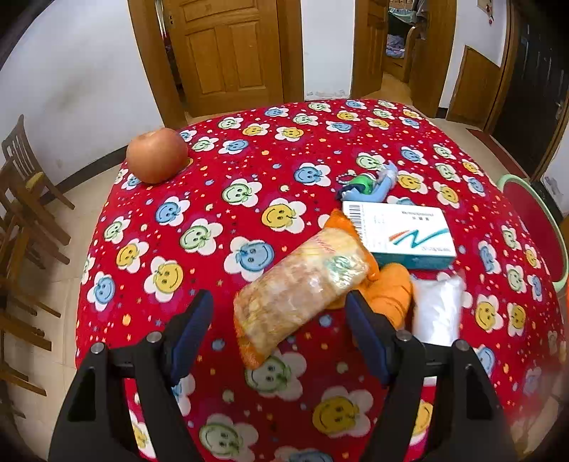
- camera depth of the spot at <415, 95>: 155.8 centimetres
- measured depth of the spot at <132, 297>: 14.5 centimetres
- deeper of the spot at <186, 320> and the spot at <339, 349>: the spot at <339, 349>
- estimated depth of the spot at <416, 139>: 25.6 centimetres
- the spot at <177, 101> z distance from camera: 123.2 centimetres
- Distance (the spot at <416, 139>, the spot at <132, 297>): 39.2 centimetres
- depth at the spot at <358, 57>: 104.1 centimetres
